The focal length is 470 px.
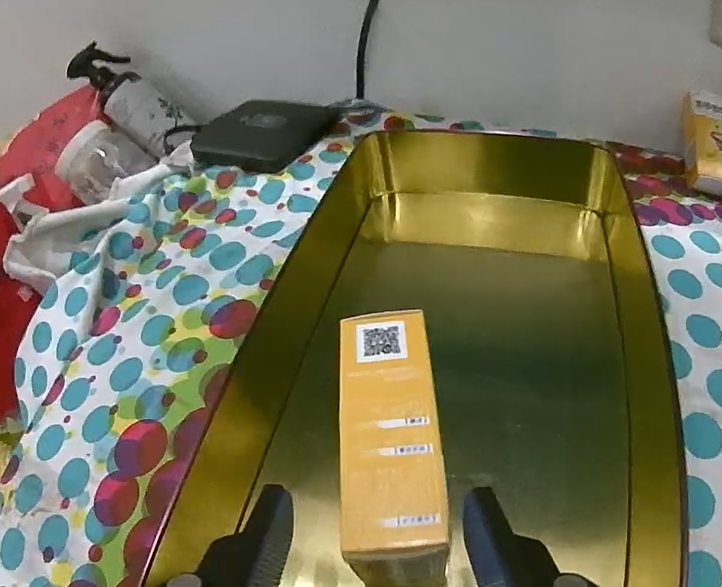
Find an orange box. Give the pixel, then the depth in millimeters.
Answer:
[391,447], 126 millimeters

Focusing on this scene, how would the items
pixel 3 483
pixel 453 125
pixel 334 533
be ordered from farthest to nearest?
pixel 453 125 → pixel 3 483 → pixel 334 533

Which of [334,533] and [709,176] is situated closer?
[334,533]

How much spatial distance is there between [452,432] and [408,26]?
338 millimetres

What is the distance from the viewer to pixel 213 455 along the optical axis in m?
0.147

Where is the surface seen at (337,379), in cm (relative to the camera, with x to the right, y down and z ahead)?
(-1.1, 3.9, 20.8)

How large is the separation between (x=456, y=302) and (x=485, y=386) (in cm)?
5.3

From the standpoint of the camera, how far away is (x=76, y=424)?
0.730ft

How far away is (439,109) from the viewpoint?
40.1 cm

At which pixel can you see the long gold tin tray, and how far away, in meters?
[648,335], 0.156 meters

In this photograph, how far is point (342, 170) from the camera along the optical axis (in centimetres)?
24.8

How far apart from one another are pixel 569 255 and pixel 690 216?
0.123 metres

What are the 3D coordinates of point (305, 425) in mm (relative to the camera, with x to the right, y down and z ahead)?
(-24, 56, 193)

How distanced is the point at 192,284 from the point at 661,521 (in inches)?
11.08

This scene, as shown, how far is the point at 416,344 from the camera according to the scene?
0.152m

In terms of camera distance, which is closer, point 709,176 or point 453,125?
point 709,176

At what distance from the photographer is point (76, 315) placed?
29.3 cm

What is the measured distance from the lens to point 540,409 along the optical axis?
0.599ft

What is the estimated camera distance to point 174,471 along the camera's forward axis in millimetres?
192
